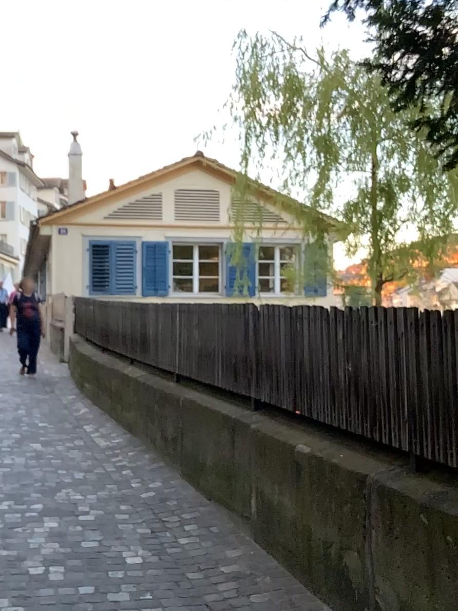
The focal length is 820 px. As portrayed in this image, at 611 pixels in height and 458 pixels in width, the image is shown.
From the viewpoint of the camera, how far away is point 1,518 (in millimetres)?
4816

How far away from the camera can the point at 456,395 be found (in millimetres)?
3006

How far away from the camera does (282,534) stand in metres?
4.30

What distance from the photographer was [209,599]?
377 cm

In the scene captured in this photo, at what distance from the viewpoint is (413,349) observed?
10.8ft

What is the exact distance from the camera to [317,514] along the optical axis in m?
3.90

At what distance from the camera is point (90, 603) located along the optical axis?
366 centimetres

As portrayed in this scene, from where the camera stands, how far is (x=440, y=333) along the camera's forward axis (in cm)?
311

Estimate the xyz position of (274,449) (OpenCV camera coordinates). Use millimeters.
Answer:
(250, 784, 4495)

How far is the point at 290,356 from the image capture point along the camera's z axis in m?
4.50

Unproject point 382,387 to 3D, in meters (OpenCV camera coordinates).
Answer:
(0.66, 0.35, 3.54)
